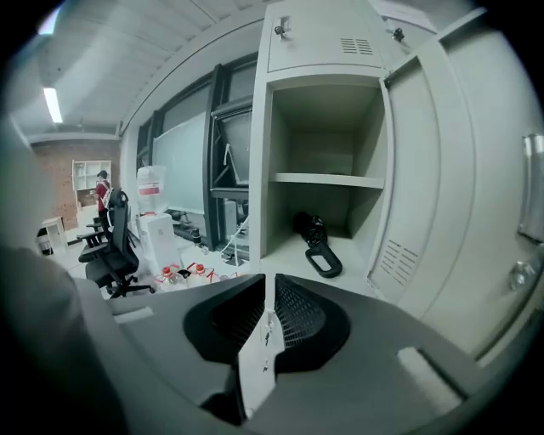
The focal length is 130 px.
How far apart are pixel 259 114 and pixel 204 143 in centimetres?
120.8

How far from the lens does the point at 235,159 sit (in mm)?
1315

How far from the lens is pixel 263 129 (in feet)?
0.790

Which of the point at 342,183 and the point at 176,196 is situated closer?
the point at 342,183

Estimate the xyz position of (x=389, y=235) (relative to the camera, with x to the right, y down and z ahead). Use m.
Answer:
(0.214, 0.039, 0.185)

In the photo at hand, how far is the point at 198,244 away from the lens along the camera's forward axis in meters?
1.371

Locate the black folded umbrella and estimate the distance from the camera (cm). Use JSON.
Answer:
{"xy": [314, 235], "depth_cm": 36.3}

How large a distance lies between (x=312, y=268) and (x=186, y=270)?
1.051m

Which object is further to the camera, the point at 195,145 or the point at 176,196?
the point at 176,196

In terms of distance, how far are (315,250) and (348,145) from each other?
515 mm

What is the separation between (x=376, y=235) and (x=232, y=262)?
3.966 feet

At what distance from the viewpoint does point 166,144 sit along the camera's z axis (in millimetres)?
1555

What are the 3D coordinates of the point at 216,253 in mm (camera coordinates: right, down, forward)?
(-617, 427, 1308)

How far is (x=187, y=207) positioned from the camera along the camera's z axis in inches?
60.04

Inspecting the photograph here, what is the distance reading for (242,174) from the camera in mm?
1385

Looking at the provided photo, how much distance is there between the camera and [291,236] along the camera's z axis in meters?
0.454

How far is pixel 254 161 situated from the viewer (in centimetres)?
26.2

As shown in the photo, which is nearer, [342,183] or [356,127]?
[342,183]

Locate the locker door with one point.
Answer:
[433,171]
